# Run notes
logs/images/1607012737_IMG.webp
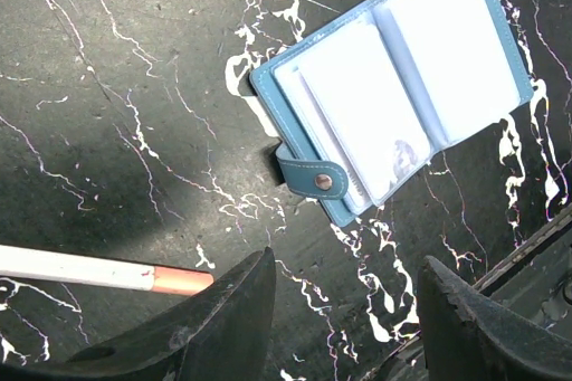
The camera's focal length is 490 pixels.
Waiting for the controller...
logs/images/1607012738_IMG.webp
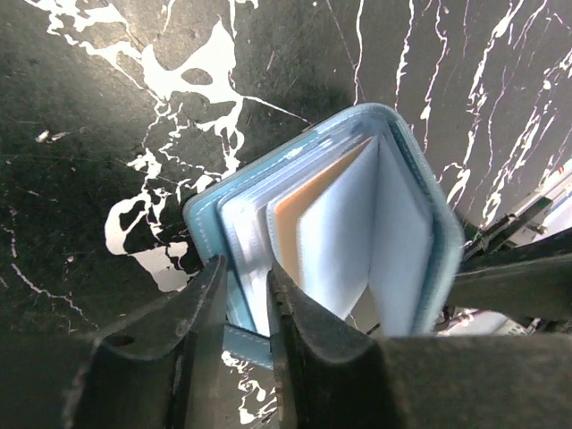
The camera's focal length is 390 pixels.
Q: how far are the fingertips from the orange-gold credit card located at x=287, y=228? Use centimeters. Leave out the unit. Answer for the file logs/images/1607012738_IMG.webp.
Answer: 2.2
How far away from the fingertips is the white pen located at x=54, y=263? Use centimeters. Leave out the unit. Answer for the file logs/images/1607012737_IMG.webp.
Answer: 14.8
